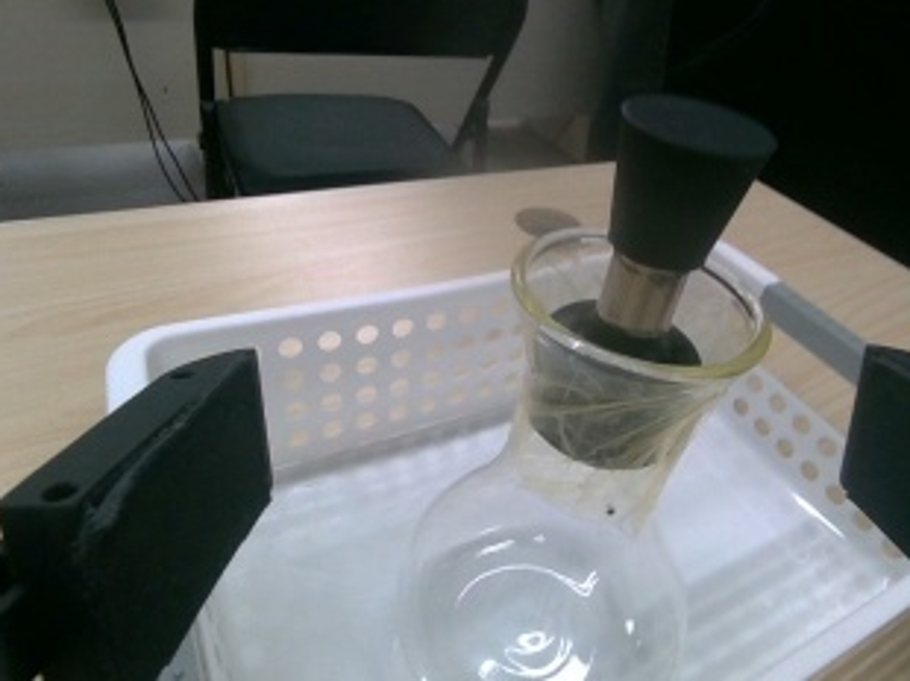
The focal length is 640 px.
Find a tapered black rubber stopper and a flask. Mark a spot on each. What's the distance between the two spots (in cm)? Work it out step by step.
Tapered black rubber stopper: pixel (694, 148), depth: about 10.1 cm
Flask: pixel (559, 509), depth: about 14.9 cm
Difference across the image: about 7.2 cm
Depth difference = 14.9 - 10.1 = 4.8 cm
Distance = sqrt(difference across the image^2 + depth difference^2) = sqrt(7.2^2 + 4.8^2) = 8.7 cm
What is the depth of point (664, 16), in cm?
137.2
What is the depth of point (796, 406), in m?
0.280
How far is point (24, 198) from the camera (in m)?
1.530
